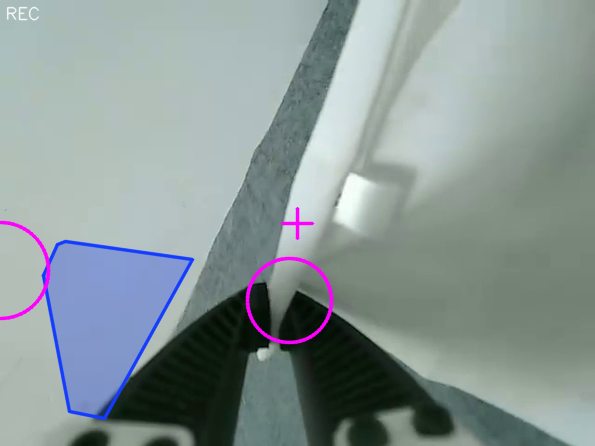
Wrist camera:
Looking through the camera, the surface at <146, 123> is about 32.9 cm away.
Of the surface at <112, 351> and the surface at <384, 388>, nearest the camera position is the surface at <384, 388>.
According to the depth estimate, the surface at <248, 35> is 33.1 cm from the camera.
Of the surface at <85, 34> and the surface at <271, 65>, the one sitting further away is the surface at <271, 65>.
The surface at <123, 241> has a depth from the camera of 37.6 cm.
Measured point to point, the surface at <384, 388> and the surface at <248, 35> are 30.9 cm apart.
